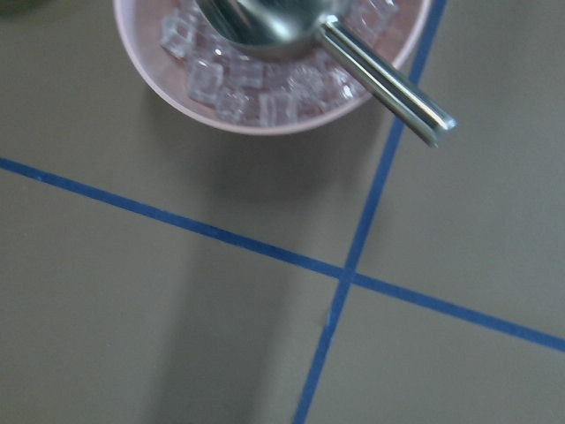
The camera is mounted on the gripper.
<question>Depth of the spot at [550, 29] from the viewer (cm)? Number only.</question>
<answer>32.6</answer>
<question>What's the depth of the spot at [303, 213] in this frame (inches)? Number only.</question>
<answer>13.5</answer>
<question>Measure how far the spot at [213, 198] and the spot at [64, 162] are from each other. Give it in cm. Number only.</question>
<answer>14.2</answer>
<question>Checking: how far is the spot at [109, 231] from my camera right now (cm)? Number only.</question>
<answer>36.2</answer>
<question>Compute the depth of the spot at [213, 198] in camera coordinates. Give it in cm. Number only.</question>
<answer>35.2</answer>
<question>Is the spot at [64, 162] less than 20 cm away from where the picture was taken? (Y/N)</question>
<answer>N</answer>
